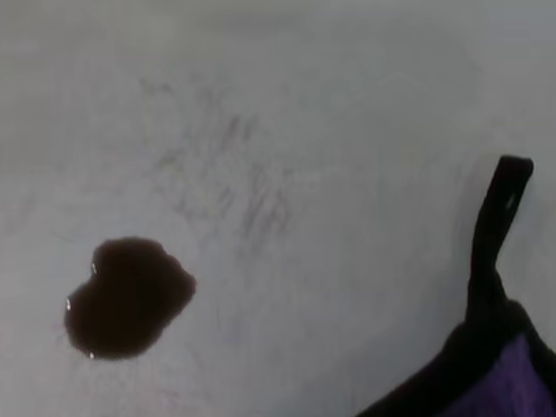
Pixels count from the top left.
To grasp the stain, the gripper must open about 3.5 cm.
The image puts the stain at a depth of 23.5 cm.
